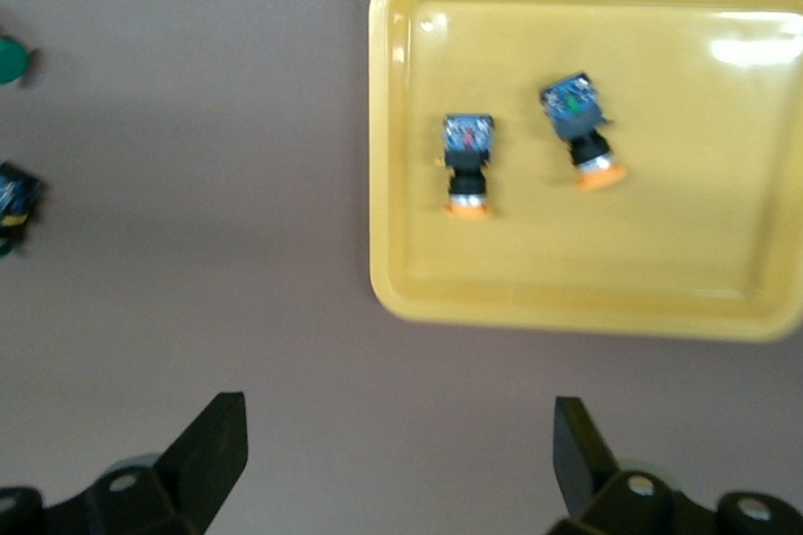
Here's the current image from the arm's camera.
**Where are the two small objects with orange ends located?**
The two small objects with orange ends are lying in the yellow tray.

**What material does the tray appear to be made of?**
Glossy, smooth plastic

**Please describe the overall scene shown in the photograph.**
The photograph looks down on a plain grey surface with a yellow tray at the upper right, in which two small objects with blue, black, silver and orange parts are lying. Two black gripper fingers extend into view along the bottom edge. At the left edge, a green item and a dark item with blue and yellow markings are only partly visible.

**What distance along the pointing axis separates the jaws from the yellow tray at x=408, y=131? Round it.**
Roughly 26 centimeters.

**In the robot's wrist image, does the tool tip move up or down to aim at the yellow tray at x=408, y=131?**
Up.

